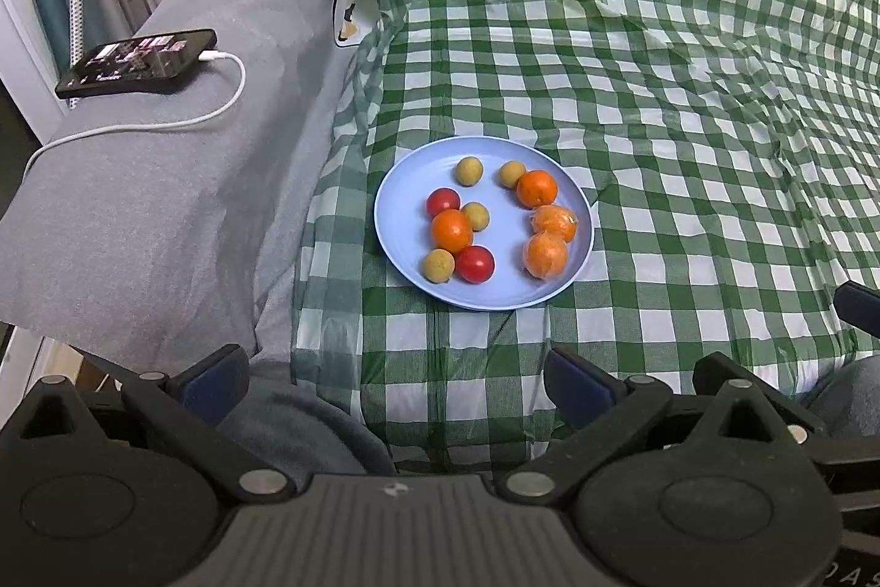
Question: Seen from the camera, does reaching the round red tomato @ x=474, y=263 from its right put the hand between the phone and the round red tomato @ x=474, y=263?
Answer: No

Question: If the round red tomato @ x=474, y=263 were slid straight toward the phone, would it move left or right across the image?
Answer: Left

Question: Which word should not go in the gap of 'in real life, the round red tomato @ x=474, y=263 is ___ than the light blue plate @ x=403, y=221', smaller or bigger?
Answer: Bigger

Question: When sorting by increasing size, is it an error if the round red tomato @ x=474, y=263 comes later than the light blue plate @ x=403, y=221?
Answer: Yes

